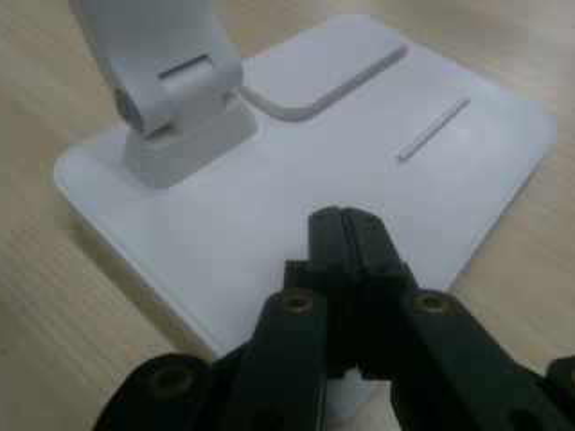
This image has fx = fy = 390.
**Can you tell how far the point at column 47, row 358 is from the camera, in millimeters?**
109 millimeters.

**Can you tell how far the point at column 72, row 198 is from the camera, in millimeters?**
122 millimeters.

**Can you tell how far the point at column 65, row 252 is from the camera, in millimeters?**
130 millimeters.

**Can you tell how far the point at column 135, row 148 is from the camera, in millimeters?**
123 millimeters.

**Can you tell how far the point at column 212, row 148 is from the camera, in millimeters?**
132 millimeters.

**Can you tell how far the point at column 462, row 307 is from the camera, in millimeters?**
66 millimeters.

